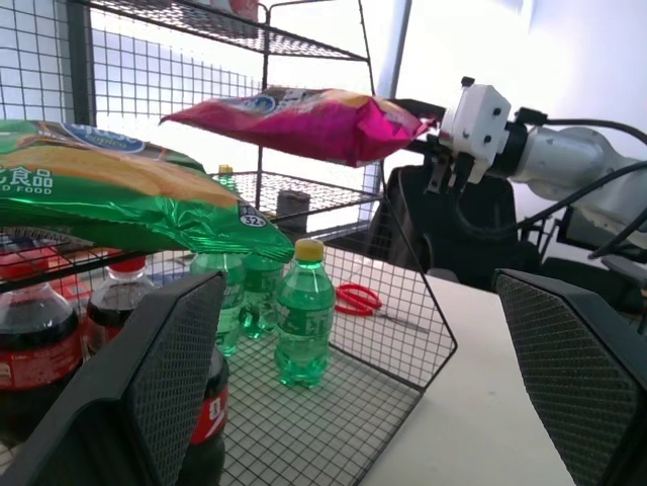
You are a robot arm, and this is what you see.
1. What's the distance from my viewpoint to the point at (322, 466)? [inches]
Close to 13.3 in.
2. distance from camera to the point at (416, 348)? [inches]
I'd say 21.0 in.
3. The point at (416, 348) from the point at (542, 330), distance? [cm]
I get 47.4 cm.
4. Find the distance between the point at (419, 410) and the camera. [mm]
Roughly 418 mm from the viewpoint.
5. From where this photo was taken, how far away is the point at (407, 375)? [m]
Looks like 0.473 m.
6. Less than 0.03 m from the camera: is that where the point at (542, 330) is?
No
